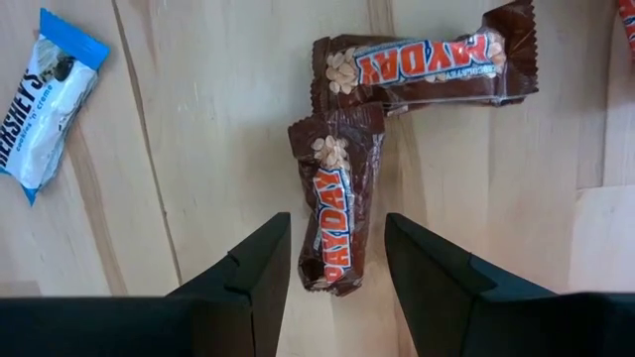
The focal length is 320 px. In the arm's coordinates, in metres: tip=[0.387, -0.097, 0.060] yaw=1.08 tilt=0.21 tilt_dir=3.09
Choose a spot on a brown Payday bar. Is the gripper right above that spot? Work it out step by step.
Brown Payday bar: at (337, 202)
Where the gripper would land: (347, 209)
Offset right in the picture ≈ -0.004 m
Offset up in the picture ≈ 0.003 m
Picture right, in the arm's axes = (cos(yaw), sin(yaw)) = (cos(1.08), sin(1.08)) = (0.471, 0.882)
Picture up, in the arm's axes = (-sin(yaw), cos(yaw)) = (-0.882, 0.471)
Move = offset right × picture right + offset up × picture up = -0.004 × (0.471, 0.882) + 0.003 × (-0.882, 0.471) = (-0.005, -0.002) m
New position = tip + move = (0.387, -0.097) + (-0.005, -0.002) = (0.382, -0.099) m
Length of the move = √((-0.005)² + (-0.002)²) = 0.005 m
Lined up (within 0.02 m)? 0.005 < 0.02, so yes
